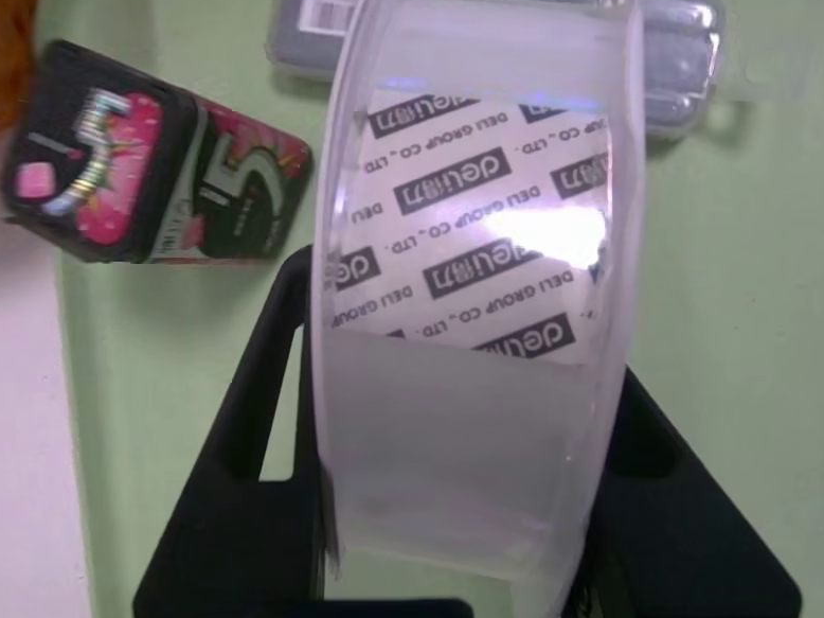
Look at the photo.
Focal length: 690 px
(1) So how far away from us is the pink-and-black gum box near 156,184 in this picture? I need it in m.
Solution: 0.150 m.
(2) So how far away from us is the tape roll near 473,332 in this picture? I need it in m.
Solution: 0.077 m.
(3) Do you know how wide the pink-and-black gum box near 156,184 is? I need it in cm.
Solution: 4.2 cm.
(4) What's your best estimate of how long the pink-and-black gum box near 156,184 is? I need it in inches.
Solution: 3.2 in.
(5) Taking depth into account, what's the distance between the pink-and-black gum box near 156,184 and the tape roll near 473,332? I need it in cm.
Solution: 9.8 cm.
